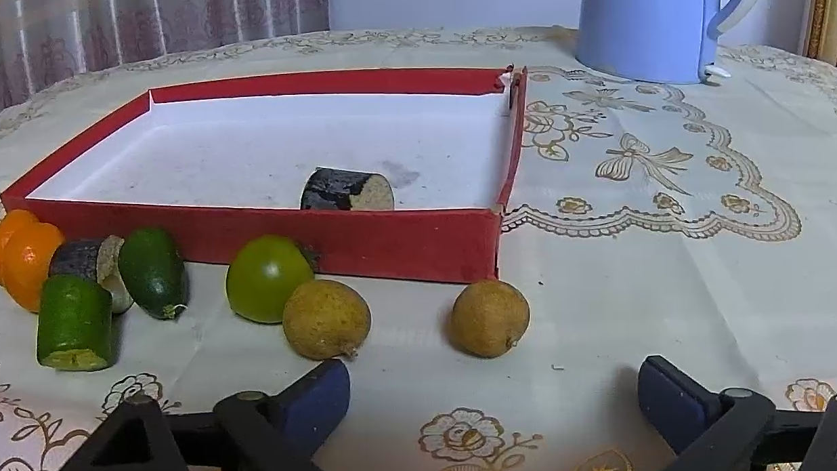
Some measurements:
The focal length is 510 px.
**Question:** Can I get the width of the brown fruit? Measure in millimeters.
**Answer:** Somewhere near 25 millimeters.

